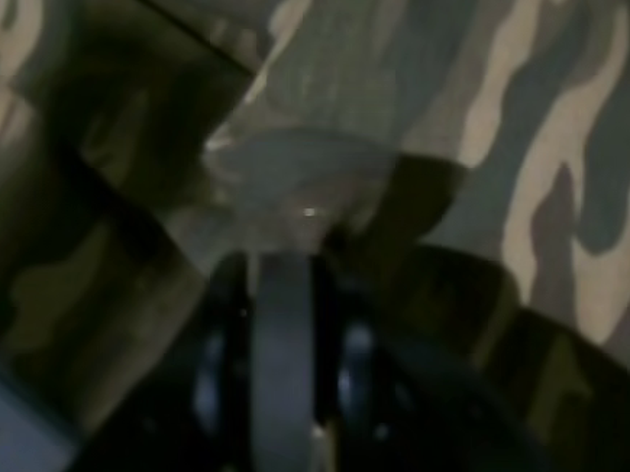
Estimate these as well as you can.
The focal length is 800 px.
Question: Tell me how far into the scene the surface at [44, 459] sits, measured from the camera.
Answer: 20.9 centimeters

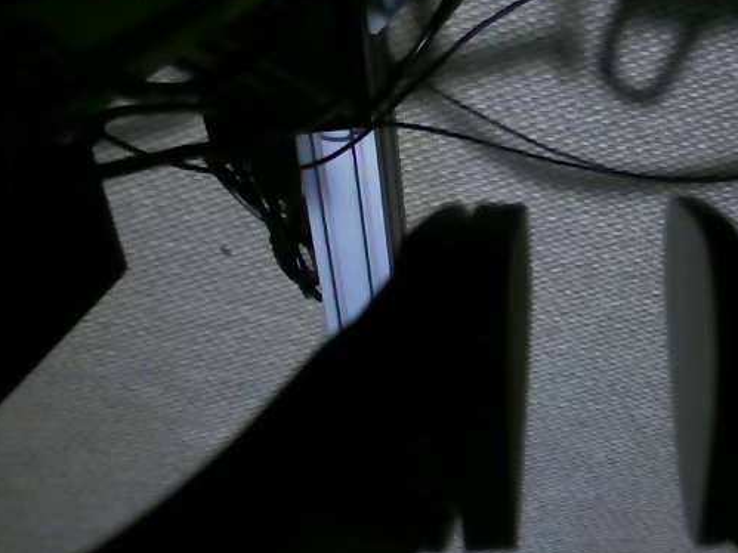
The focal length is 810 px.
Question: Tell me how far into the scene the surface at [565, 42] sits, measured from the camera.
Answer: 61.8 centimeters

